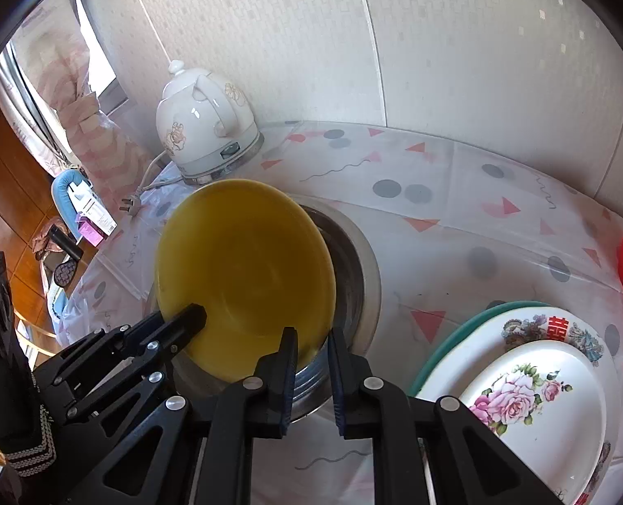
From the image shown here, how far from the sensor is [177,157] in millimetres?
319

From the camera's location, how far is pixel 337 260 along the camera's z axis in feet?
0.52

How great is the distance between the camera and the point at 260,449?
0.435 feet

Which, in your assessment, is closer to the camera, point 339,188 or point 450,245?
point 450,245

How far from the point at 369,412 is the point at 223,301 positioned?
0.398ft

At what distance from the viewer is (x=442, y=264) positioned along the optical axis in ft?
0.61

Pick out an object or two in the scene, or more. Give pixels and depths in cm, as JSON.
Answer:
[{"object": "patterned plastic cloth", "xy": [461, 211], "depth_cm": 21.3}, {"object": "basin", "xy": [359, 277], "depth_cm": 14.5}]

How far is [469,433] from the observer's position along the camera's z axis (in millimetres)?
48

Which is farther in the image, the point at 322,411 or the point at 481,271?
the point at 481,271

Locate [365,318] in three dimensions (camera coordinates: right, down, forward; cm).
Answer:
(2.9, 3.5, 12.9)

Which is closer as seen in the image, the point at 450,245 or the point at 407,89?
the point at 450,245

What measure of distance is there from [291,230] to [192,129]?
26.2cm

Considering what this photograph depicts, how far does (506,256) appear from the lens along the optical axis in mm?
174

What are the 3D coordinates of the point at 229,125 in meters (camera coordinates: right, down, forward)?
(-0.099, -0.156, 0.267)

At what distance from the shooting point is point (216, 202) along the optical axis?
0.14 m

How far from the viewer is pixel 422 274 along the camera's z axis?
18.6cm

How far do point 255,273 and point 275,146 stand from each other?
0.27 meters

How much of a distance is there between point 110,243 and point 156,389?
0.41 m
